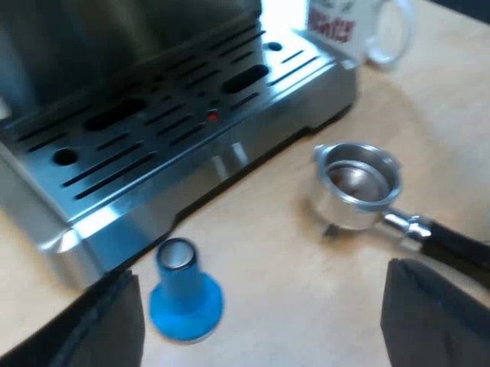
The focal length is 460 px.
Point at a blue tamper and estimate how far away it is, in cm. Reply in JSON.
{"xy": [184, 294], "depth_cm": 28.1}
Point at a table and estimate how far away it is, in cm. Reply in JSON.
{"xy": [291, 267], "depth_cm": 34.7}
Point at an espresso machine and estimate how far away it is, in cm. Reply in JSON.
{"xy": [176, 130], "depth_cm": 36.0}
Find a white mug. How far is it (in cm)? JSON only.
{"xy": [360, 27], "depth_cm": 48.5}
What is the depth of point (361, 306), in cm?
32.8
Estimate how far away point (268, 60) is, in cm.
42.7
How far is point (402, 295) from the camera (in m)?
0.107
